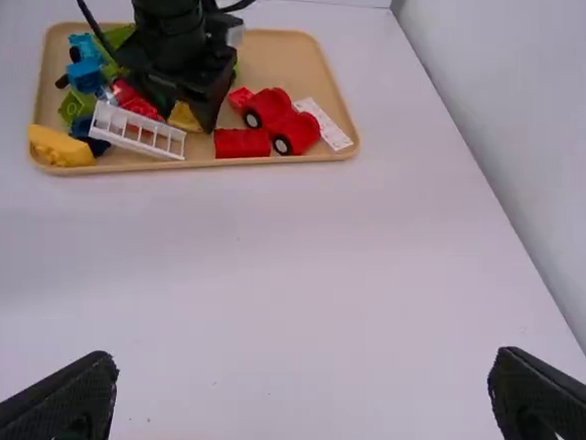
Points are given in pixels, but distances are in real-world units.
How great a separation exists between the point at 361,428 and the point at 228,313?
15.5 cm

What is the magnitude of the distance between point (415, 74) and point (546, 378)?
2.157ft

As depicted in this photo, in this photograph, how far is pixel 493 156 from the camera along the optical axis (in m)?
0.556

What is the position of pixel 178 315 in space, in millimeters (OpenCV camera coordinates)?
(-104, 87, 360)

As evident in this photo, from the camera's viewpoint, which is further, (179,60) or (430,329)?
(430,329)

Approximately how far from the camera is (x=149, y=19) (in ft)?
1.094

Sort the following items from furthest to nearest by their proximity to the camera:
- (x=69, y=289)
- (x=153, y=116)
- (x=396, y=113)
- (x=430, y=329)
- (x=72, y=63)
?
(x=396, y=113), (x=72, y=63), (x=153, y=116), (x=430, y=329), (x=69, y=289)

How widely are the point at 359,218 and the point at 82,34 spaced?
417mm

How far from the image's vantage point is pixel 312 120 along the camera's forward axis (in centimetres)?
49.2

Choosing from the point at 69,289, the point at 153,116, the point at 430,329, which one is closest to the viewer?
the point at 69,289

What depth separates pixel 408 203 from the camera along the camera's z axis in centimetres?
48.6

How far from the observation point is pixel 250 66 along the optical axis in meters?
0.571

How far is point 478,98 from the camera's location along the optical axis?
580mm

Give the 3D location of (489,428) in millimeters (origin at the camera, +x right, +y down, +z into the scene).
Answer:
(180, 191, 350)

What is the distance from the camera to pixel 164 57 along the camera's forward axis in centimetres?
36.2

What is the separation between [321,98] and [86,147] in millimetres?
310

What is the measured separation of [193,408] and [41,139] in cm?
29.9

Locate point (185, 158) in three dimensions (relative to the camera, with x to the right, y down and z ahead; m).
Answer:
(-0.123, -0.070, 0.458)

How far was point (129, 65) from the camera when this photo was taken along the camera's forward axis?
37.7 cm

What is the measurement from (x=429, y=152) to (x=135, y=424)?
47.0 cm

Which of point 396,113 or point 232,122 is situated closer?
point 232,122

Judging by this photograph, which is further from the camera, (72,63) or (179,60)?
(72,63)

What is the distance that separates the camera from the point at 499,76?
0.539 meters
